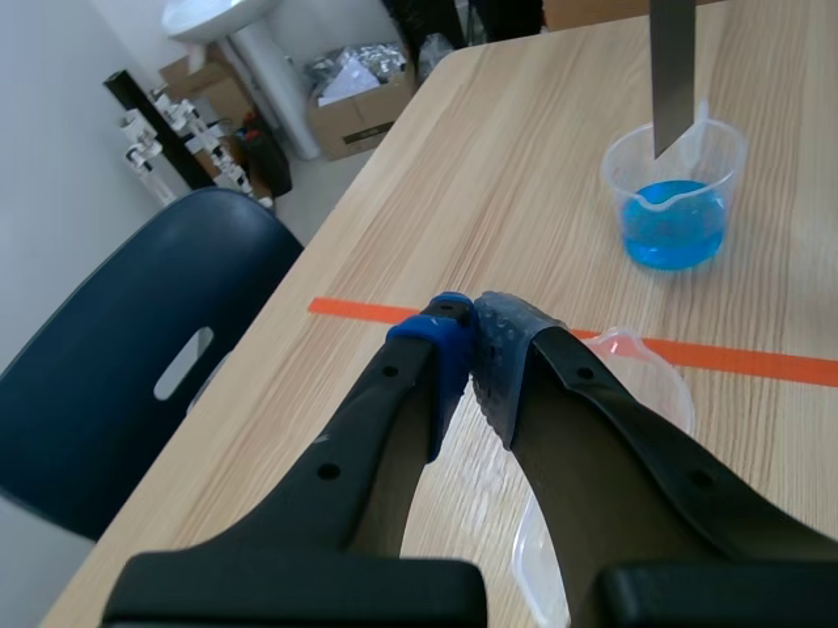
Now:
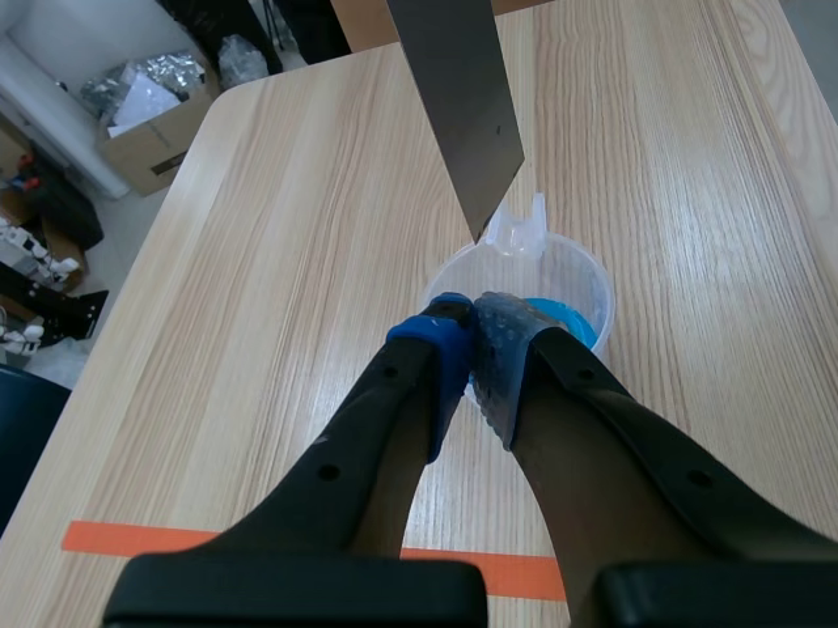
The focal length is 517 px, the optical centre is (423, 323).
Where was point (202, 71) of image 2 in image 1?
[403, 61]
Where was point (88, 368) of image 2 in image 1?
[331, 216]
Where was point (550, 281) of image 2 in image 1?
[696, 158]
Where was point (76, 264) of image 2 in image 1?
[270, 203]
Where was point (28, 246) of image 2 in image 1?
[240, 182]
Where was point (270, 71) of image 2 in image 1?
hidden
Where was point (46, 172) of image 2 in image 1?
[263, 128]
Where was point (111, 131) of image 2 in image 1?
[320, 101]
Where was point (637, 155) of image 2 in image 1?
[794, 109]
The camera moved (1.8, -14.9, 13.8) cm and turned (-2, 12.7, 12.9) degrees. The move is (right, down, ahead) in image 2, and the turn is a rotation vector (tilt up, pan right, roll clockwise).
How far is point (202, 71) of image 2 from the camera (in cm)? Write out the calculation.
In image 1: (403, 61)
Lens distortion: small
With the camera's turn undone = (403, 61) rotated by (2, -12.7, -12.9) degrees = (219, 50)
Disparity in y = 50 − 71 = -21 px
Pixels from centre = 50 − 323 = -273 px
Depth = (focal length × move down − pixels from centre × move ahead) / disparity = (517 × (-14.9) − (-273) × 13.8) / (-21) = (-7703.3 − (-3767.4)) / (-21) = -3935.9 / (-21) = 187.4 cm
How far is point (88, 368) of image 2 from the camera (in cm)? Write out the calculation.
In image 1: (331, 216)
Lens distortion: small
With the camera's turn undone = (331, 216) rotated by (2, -12.7, -12.9) degrees = (179, 227)
Disparity in y = 227 − 368 = -141 px
Pixels from centre = 227 − 323 = -96 px
Depth = (focal length × move down − pixels from centre × move ahead) / disparity = (517 × (-14.9) − (-96) × 13.8) / (-141) = (-7703.3 − (-1324.8)) / (-141) = -6378.5 / (-141) = 45.2 cm
